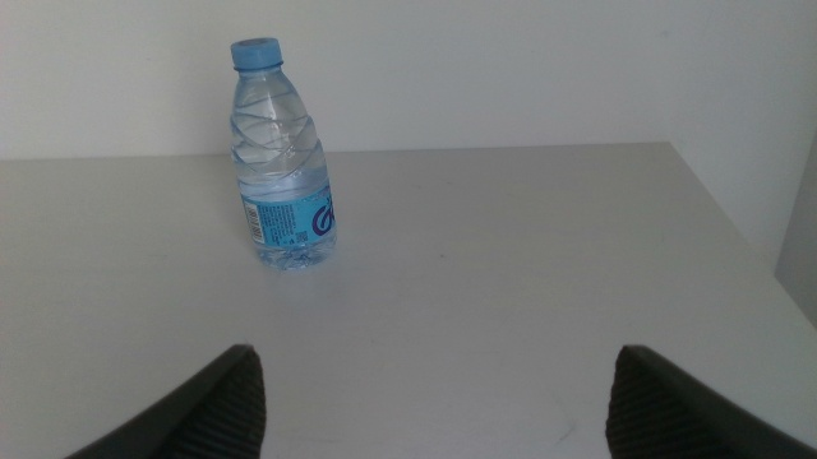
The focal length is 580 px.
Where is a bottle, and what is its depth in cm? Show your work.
Position in the image: (278, 160)
Endpoints: (251, 40), (303, 267)
Span in pixels = √((303 - 251)² + (267 - 40)²) = 233 px
Actual span ≈ 16.7 cm
Distance from the camera = focal length × actual span / span in pixels = 580 × 16.7 / 233 = 41.6 cm
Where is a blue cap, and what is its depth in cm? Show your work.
Position in the image: (257, 51)
Endpoints: (232, 58), (280, 50)
Span in pixels = √((280 - 232)² + (58 - 50)²) = 49 px
Actual span ≈ 3.1 cm
Distance from the camera = focal length × actual span / span in pixels = 580 × 3.1 / 49 = 36.7 cm
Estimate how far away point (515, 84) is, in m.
0.596
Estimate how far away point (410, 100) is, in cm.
61.6
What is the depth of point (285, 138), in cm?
38.2
